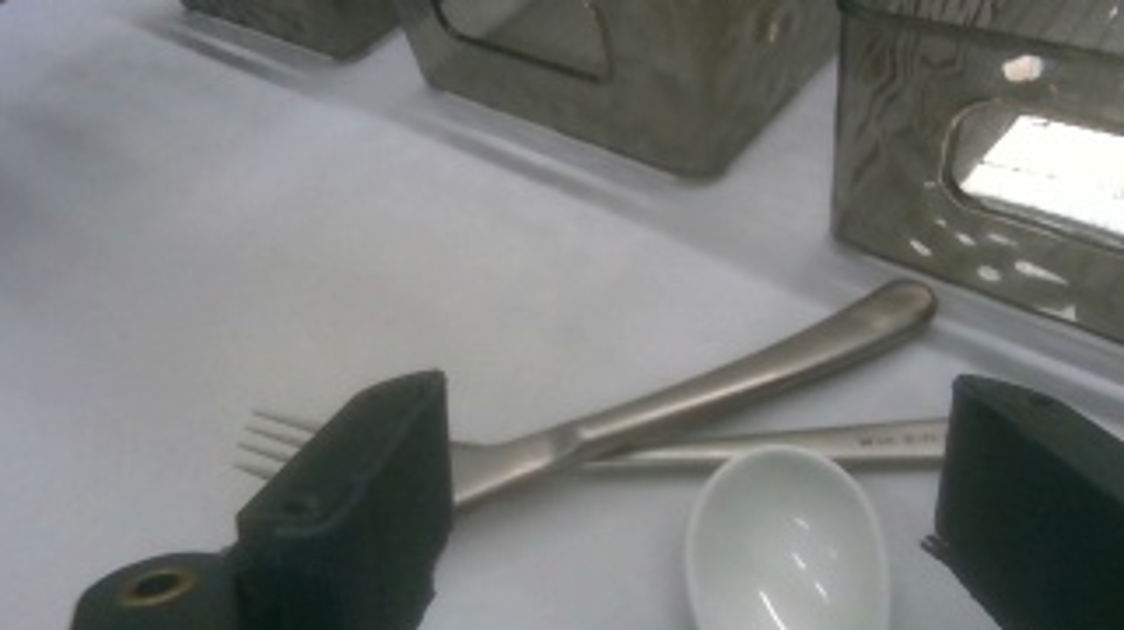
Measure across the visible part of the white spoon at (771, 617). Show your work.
True size ≈ 3.9 cm
Endpoints: (695, 617), (887, 617)
Size in the image = 887 − 695 = 192 px
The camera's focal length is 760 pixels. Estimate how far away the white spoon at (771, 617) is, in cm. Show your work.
Distance from the camera = focal length × true size ÷ size in the image = 760 × 3.9 ÷ 192 = 15.4 cm
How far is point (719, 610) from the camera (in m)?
0.162
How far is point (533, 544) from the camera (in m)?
0.190
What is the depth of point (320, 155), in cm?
30.8
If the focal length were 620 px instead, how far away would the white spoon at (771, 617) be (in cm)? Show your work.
Distance from the camera = focal length × true size ÷ size in the image = 620 × 3.9 ÷ 192 = 12.6 cm
